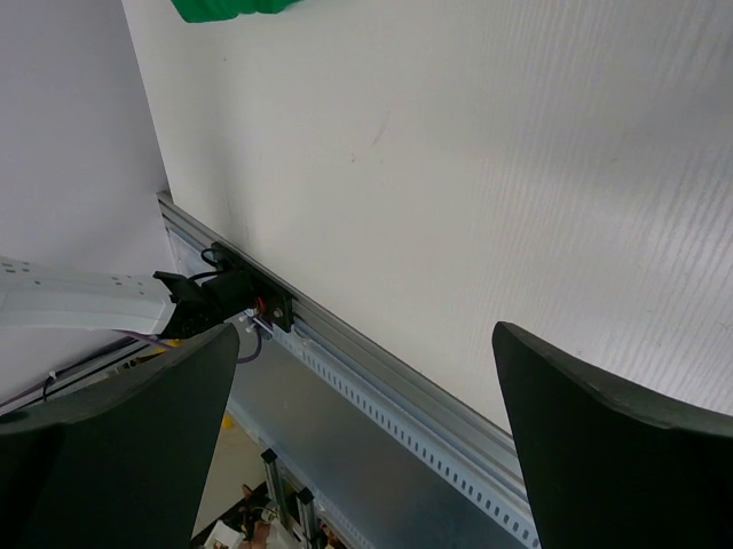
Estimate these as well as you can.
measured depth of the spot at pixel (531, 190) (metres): 0.293
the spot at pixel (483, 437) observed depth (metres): 0.430
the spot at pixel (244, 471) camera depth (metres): 2.740
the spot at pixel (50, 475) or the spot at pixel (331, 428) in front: spot at pixel (50, 475)
